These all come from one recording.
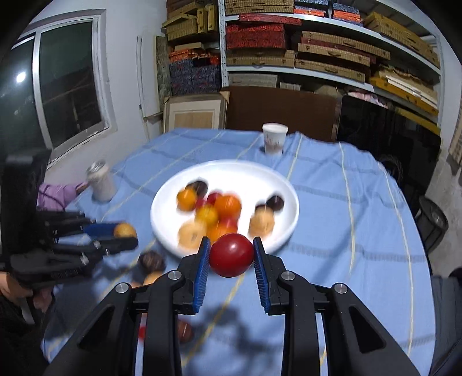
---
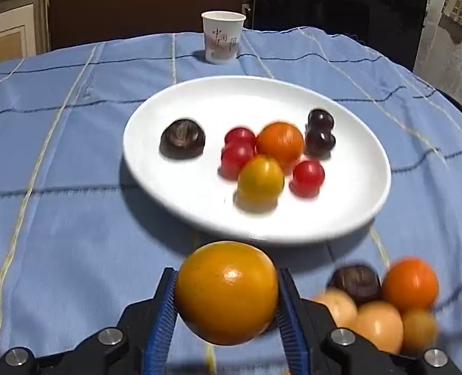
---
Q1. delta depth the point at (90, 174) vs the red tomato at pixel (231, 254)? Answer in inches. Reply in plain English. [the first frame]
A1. Close to 8 in.

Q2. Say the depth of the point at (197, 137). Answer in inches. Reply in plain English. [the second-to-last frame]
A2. Maybe 25 in.

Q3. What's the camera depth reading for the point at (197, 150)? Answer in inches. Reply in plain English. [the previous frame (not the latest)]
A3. Estimated at 22 in.

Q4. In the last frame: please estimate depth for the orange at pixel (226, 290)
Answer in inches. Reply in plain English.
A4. 4 in, roughly.

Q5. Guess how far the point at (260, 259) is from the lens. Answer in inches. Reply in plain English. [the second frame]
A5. The camera is 4 in from the point at (260, 259).

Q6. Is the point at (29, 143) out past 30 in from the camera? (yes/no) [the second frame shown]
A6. no

